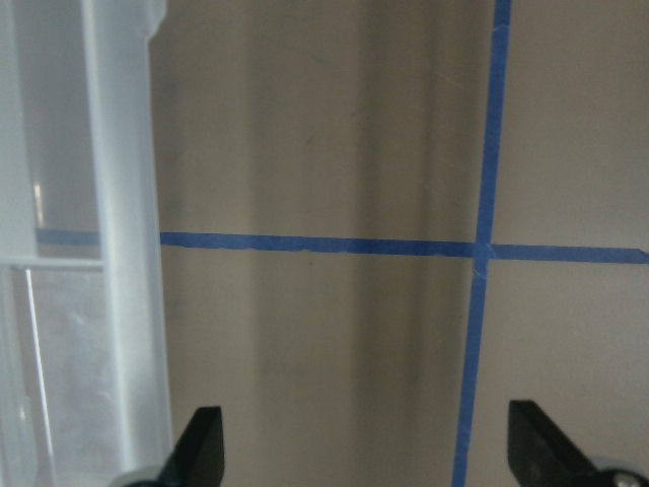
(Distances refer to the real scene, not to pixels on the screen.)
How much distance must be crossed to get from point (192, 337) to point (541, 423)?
247 millimetres

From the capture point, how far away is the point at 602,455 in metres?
0.334

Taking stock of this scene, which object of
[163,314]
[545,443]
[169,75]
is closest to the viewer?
[545,443]

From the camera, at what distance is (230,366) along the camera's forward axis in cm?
32.7

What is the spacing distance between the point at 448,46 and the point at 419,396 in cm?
22.9

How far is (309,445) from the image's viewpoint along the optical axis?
33.8 cm

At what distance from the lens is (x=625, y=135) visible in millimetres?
289

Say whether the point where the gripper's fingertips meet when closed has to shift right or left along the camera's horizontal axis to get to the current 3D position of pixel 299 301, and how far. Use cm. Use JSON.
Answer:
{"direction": "left", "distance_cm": 3.0}

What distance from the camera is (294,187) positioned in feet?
0.986

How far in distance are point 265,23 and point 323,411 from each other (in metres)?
0.257

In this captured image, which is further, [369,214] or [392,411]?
[392,411]

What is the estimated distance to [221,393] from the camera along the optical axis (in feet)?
1.085

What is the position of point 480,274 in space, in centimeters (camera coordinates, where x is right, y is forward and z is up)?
(10.1, 31.0, -2.0)

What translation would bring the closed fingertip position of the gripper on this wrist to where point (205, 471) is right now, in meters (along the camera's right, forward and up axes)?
(-0.044, -0.034, -0.003)

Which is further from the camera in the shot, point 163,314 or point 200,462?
point 163,314

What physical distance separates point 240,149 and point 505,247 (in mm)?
181

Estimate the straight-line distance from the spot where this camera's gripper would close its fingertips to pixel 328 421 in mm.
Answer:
187

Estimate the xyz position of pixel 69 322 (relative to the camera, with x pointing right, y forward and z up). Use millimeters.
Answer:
(-175, 321, -54)

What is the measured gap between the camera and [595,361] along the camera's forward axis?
1.050ft

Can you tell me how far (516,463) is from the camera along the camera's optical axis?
0.139m

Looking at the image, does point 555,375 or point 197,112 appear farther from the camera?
point 555,375

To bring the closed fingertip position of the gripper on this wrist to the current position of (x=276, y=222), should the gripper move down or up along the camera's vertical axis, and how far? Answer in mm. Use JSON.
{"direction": "up", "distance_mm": 71}

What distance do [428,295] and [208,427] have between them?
210 mm

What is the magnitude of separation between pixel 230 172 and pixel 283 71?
0.070m

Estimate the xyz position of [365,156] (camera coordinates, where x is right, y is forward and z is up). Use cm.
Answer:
(2.4, 29.6, 5.4)

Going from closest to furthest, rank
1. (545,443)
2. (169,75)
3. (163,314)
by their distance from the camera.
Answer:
1. (545,443)
2. (169,75)
3. (163,314)

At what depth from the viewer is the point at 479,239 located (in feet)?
1.000
